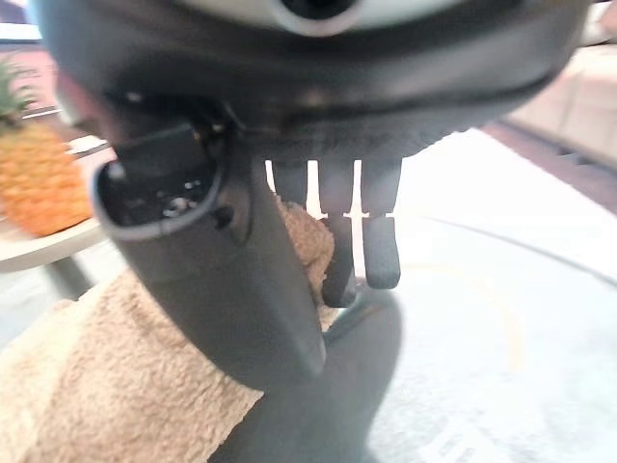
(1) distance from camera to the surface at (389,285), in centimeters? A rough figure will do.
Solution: approximately 12 centimeters
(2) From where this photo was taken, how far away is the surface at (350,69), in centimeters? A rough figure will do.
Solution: approximately 5 centimeters
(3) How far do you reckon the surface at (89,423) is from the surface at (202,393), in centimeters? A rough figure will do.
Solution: approximately 3 centimeters
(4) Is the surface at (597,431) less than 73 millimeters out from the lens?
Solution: no
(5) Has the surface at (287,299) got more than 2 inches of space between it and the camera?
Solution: yes
